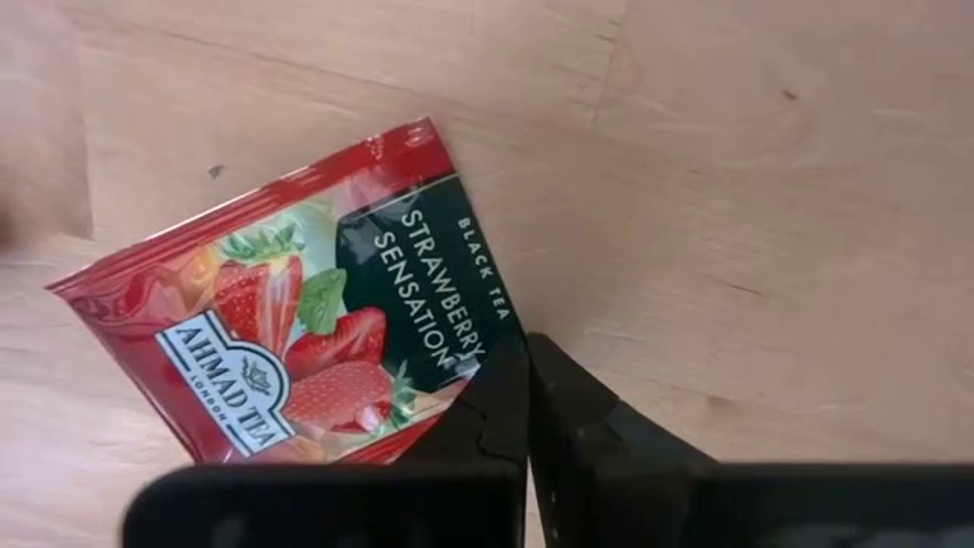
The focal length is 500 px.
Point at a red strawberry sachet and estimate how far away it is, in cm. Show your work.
Pixel: (299, 320)
Endpoints: (151, 403), (488, 250)
Size in the image = √((488 − 151)² + (403 − 250)²) = 370 px
Real size ≈ 7.8 cm
Distance from the camera = focal length × real size / size in the image = 500 × 7.8 / 370 = 10.5 cm
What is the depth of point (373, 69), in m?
0.09
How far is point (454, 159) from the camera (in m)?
0.09
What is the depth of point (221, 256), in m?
0.10
